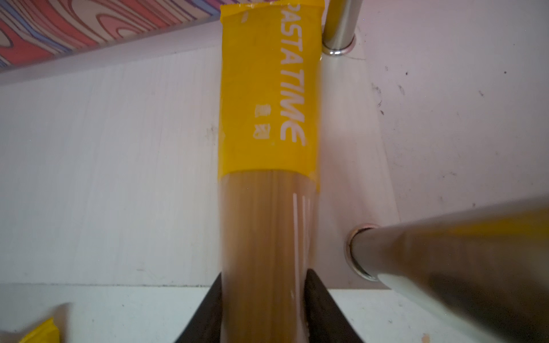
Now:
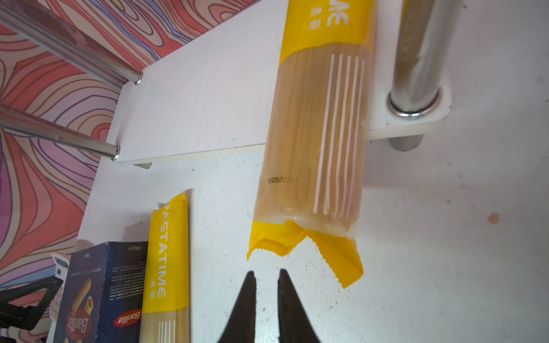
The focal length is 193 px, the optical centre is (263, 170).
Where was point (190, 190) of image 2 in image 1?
[67, 306]
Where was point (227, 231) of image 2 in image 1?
out of view
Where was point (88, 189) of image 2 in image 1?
out of view
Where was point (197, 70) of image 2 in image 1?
[72, 128]
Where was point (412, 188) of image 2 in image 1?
[361, 302]
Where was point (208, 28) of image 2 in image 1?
[97, 42]
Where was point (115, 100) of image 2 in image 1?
out of view
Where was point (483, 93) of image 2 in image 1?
[407, 200]
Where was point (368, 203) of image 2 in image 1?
hidden
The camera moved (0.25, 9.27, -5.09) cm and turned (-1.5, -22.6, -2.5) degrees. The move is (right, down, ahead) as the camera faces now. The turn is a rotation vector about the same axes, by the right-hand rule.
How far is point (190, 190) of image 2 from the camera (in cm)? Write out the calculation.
Match in image 1: (67, 306)
Lens distortion: small, but non-square pixels can throw off triangulation
Depth by eye ≈ 32.7 cm
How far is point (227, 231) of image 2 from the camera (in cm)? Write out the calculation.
Match in image 1: out of view, so can't triangulate
Depth by eye ≈ 26.4 cm
